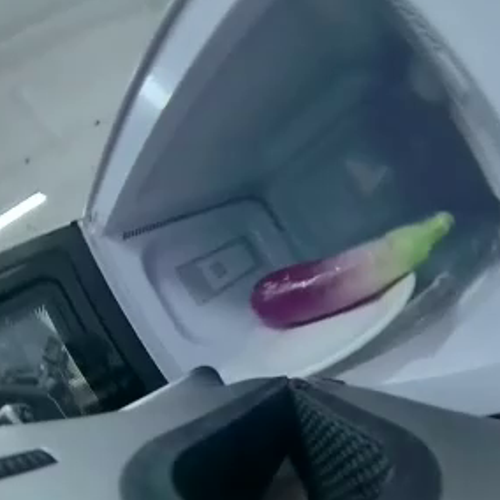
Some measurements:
- Teleop here, how wide is the purple eggplant at pixel (305, 293) so I can set the jaws?
- ~3.3 centimetres.
- I need the actual distance from the white plate at pixel (351, 330) to the purple eggplant at pixel (305, 293), not the on-screen one.
- ~4.2 centimetres.
- farther from camera: the white plate at pixel (351, 330) or the purple eggplant at pixel (305, 293)?
- The purple eggplant.
